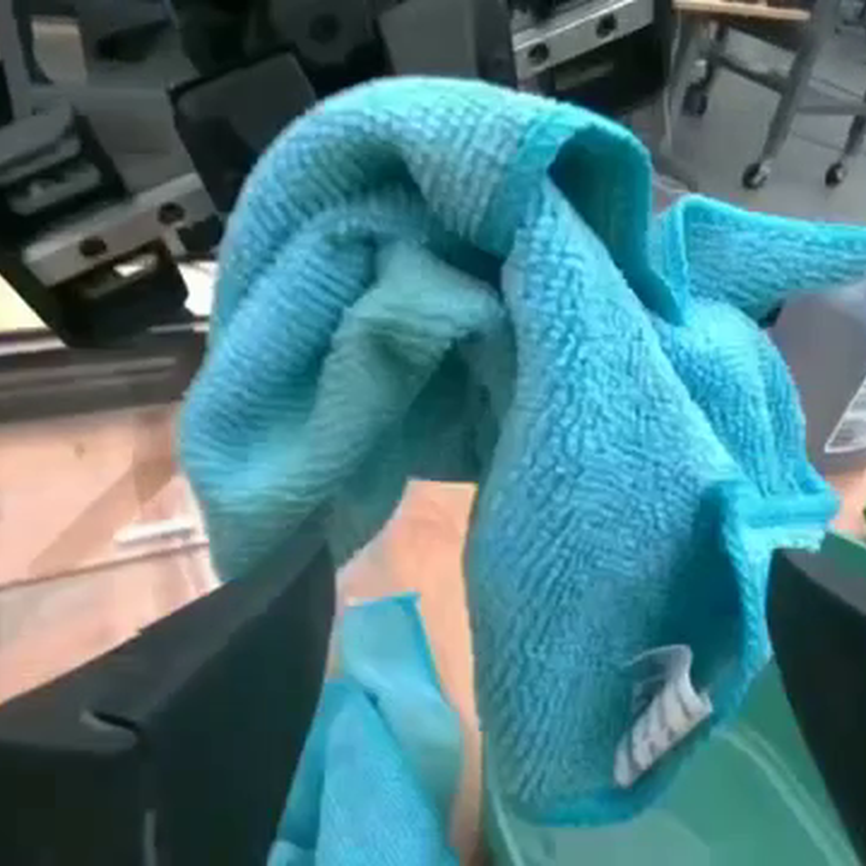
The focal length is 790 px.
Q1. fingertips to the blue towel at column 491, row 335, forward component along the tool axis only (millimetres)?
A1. 12 mm

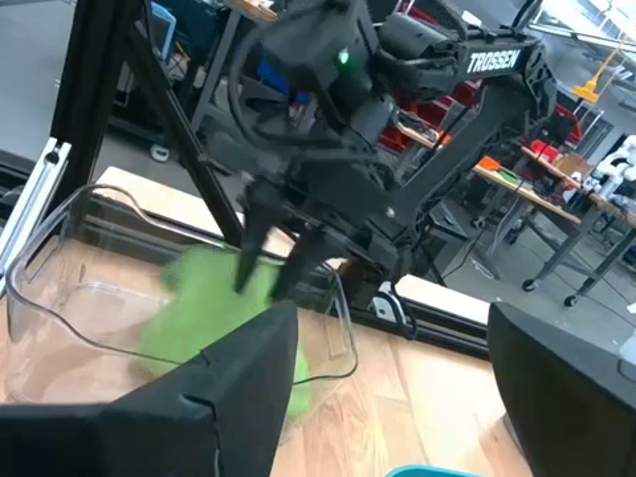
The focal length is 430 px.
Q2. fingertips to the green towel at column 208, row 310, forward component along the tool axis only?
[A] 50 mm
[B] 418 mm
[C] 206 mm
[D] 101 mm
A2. [C]

